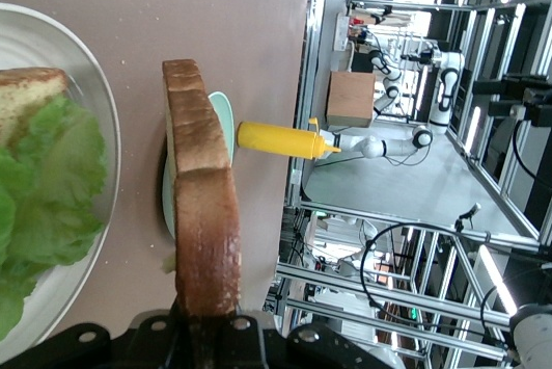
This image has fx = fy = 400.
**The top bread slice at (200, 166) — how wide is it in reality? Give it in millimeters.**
Approx. 19 mm

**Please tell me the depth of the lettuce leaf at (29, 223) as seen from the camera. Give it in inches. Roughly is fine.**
Approx. 8 in

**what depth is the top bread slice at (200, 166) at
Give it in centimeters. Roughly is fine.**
Approx. 13 cm

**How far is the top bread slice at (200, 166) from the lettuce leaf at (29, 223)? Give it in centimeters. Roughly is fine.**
Approx. 13 cm

